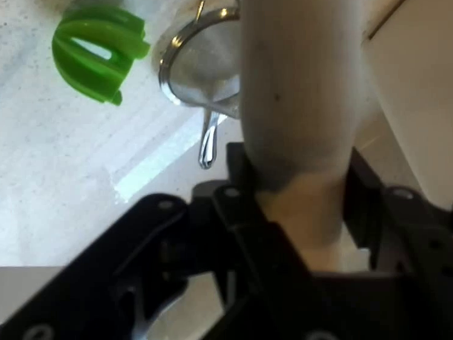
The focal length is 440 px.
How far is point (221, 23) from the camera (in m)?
0.330
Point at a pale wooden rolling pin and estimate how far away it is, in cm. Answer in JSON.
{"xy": [300, 81], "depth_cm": 13.4}
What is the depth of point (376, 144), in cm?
65.0
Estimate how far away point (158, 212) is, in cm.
11.5
